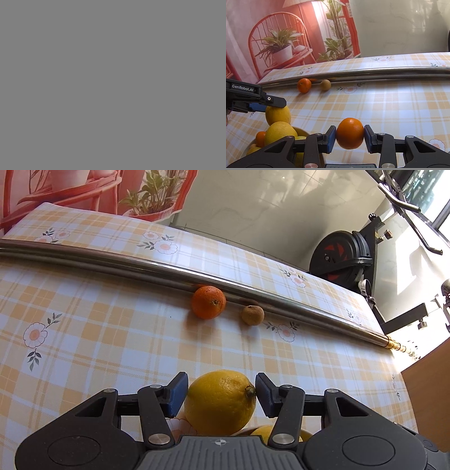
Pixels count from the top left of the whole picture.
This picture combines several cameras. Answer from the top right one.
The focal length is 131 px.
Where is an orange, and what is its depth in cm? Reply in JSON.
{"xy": [350, 133], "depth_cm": 12.7}
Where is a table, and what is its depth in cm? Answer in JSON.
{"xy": [408, 112], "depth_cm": 21.1}
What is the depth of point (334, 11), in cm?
87.8
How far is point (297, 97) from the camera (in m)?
0.33
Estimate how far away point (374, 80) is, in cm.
30.8
